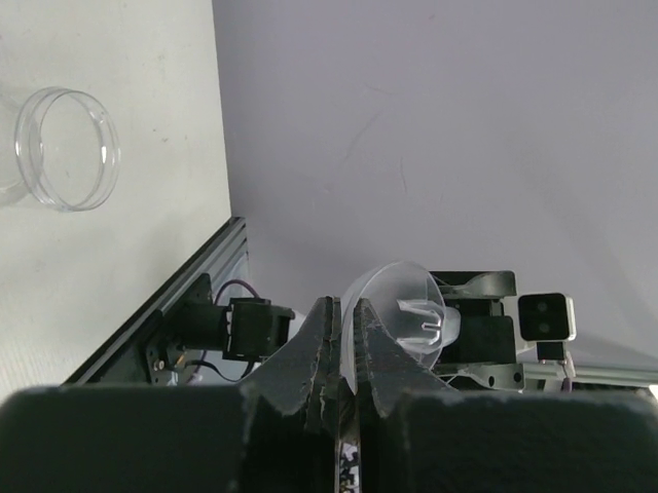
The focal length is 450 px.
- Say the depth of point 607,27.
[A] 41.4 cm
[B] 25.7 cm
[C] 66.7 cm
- C
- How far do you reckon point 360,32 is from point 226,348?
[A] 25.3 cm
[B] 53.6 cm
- B
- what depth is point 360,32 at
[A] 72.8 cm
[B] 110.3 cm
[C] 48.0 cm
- A
